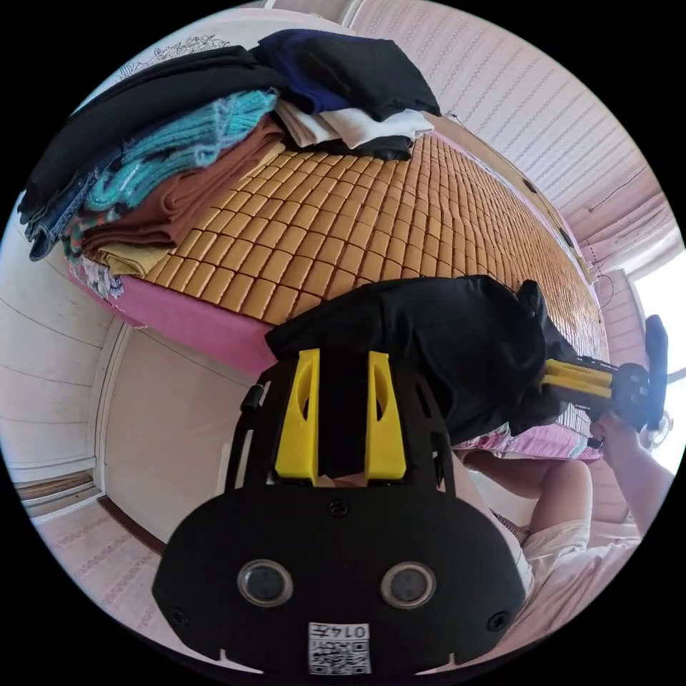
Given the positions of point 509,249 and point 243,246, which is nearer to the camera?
point 243,246

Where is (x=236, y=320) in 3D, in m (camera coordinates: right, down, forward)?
(-0.117, -0.032, 0.198)

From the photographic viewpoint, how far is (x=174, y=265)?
18.8cm

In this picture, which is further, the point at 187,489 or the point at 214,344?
the point at 187,489

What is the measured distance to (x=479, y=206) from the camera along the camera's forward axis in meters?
0.371

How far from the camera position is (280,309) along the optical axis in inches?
8.02

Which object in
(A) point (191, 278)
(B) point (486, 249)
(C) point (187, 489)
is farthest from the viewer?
(C) point (187, 489)

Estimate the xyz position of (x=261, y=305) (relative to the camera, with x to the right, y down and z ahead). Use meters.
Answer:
(-0.089, -0.047, 0.201)

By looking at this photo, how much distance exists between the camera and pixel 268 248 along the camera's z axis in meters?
0.218

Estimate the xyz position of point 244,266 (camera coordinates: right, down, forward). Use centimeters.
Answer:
(-11.9, -9.7, 20.7)

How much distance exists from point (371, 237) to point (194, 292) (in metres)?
0.236

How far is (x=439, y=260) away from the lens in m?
0.272

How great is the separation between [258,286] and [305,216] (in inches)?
4.90

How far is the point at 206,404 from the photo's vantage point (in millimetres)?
672

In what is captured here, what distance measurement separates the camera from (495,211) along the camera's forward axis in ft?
1.325

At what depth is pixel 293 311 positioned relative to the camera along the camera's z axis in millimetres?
205

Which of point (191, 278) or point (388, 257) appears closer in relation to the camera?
point (191, 278)

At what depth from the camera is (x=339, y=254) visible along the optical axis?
23.2 centimetres

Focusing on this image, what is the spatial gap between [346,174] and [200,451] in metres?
0.993

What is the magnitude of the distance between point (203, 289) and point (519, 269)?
0.612 m

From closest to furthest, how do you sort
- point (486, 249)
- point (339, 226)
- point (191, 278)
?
point (191, 278)
point (339, 226)
point (486, 249)

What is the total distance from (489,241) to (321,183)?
35.9 cm

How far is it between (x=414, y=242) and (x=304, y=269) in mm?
171
